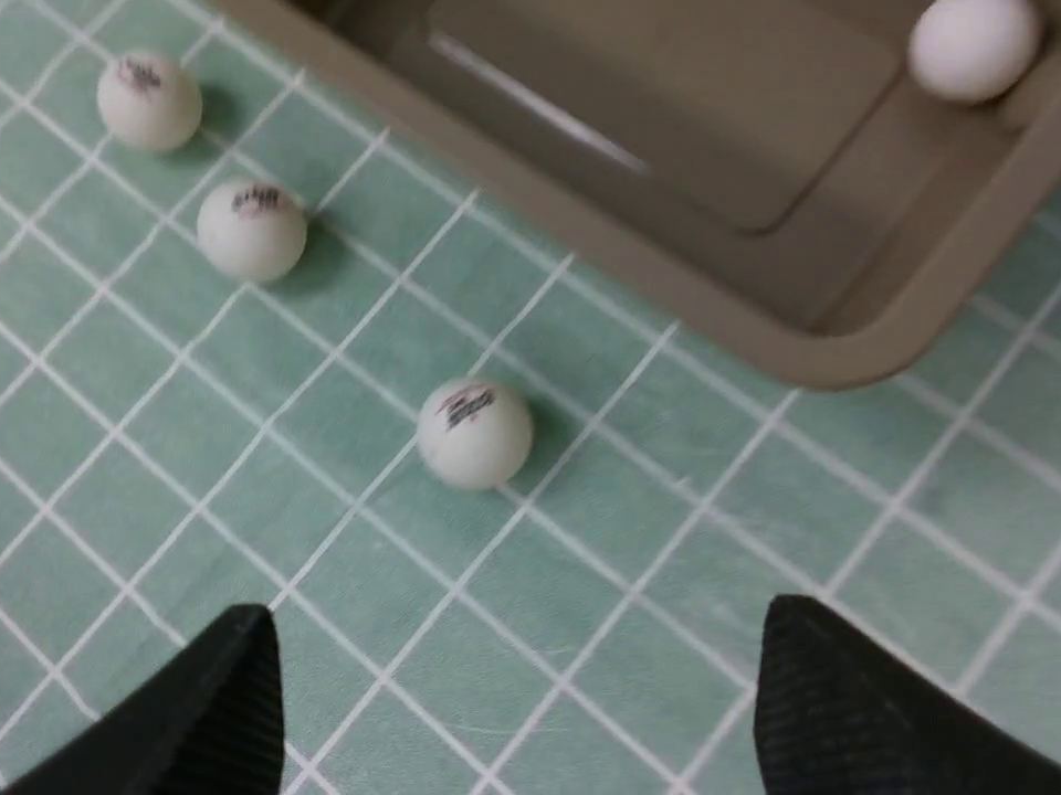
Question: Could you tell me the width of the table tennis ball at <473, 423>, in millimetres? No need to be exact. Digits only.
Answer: 39

